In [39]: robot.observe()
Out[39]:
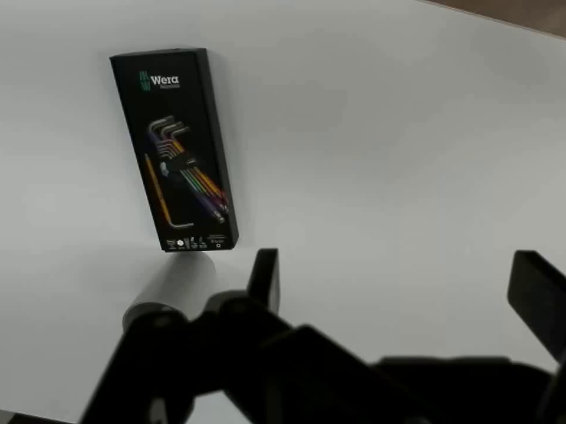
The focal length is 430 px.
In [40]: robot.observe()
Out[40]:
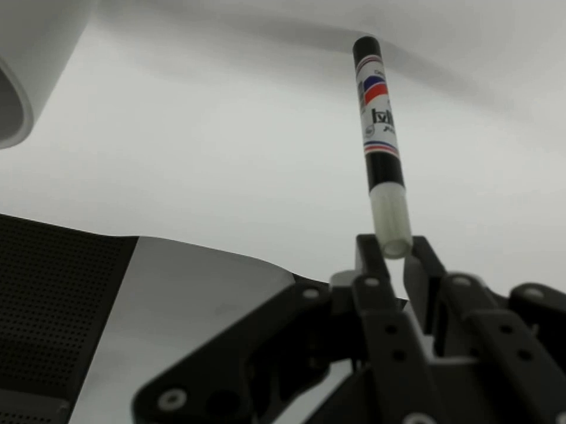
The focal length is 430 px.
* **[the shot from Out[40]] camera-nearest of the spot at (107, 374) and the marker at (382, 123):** the marker at (382, 123)
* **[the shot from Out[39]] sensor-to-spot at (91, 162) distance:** 566 mm
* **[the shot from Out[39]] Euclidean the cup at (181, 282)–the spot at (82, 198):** 181 mm
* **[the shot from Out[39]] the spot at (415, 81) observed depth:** 474 mm
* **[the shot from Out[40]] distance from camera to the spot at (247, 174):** 383 mm
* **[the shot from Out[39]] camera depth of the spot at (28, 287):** 672 mm
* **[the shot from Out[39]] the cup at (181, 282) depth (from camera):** 540 mm
